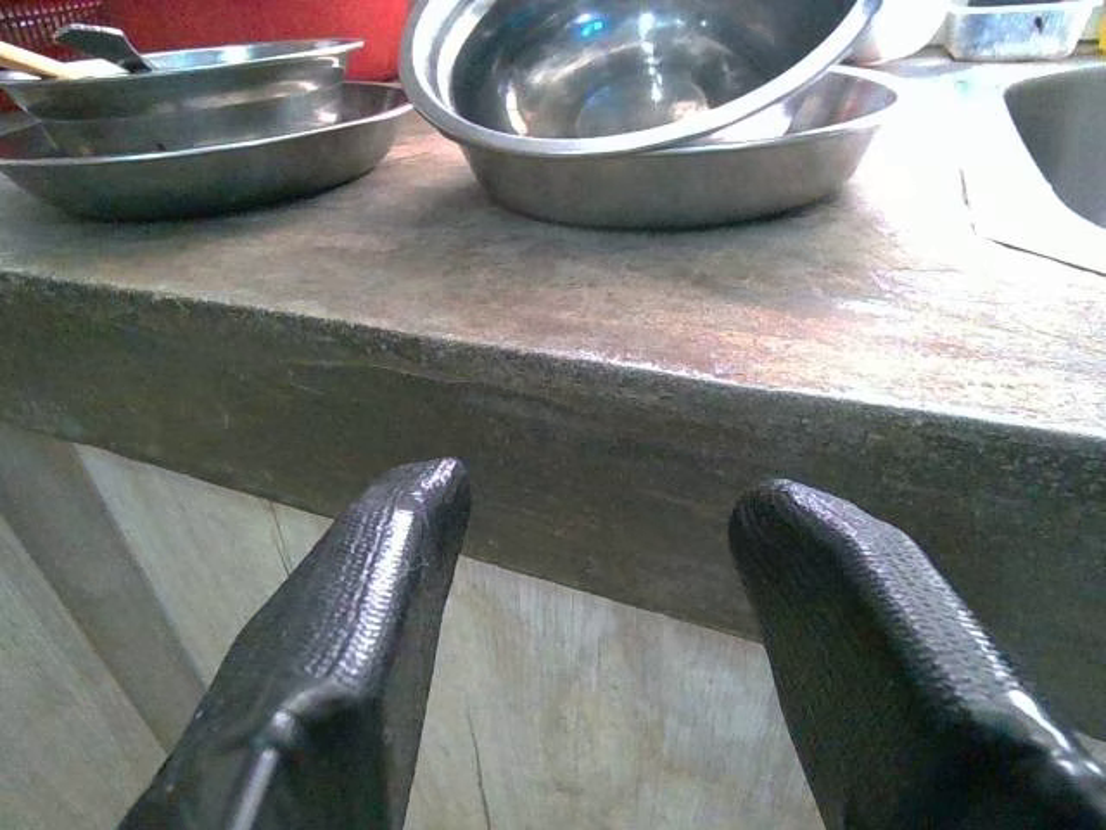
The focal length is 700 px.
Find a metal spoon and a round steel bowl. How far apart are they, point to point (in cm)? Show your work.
Metal spoon: at (101, 42), depth ≈ 22.1 cm
Round steel bowl: at (788, 156), depth ≈ 19.7 cm
Gap across the image ≈ 21.4 cm
Depth gap = 22.1 - 19.7 = 2.4 cm
Total distance = sqrt(gap across the image^2 + depth gap^2) = sqrt(21.4^2 + 2.4^2) = 21.5 cm
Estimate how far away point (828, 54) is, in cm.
18.8
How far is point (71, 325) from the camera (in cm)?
23.5
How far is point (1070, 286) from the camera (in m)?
0.173
